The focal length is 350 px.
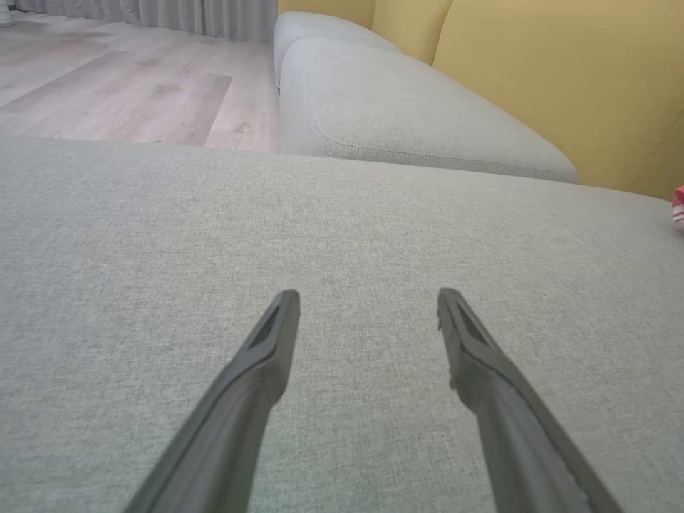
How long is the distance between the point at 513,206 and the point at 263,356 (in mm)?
320

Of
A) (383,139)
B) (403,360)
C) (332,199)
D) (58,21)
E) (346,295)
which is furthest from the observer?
(58,21)

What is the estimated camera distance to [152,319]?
17.2 cm

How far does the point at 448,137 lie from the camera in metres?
0.606

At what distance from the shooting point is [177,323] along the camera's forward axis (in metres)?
0.172

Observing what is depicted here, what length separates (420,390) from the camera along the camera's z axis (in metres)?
0.160

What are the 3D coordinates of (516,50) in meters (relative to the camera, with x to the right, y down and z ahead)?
(0.486, -0.578, 0.947)

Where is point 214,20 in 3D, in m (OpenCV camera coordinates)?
(-1.089, -2.020, 3.074)

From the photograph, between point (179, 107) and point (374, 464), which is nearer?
point (374, 464)

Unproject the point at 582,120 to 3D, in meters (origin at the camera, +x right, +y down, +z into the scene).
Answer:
(0.515, -0.293, 0.712)

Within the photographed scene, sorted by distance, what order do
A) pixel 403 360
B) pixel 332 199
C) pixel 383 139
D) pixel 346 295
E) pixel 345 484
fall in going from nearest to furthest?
pixel 345 484 < pixel 403 360 < pixel 346 295 < pixel 332 199 < pixel 383 139

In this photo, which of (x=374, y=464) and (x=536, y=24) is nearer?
(x=374, y=464)

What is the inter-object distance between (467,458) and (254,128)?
1.527 m

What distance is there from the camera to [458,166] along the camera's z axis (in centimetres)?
58.7

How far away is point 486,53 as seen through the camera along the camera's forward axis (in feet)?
3.556

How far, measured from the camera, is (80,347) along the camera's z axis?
156mm

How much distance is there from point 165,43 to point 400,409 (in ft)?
10.448

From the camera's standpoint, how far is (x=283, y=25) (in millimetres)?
1894

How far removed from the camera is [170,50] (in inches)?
94.49

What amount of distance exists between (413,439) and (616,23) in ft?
2.962

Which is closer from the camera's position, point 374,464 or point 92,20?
point 374,464

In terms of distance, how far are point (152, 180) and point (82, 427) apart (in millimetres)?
198

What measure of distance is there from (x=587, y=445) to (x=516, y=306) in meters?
0.085
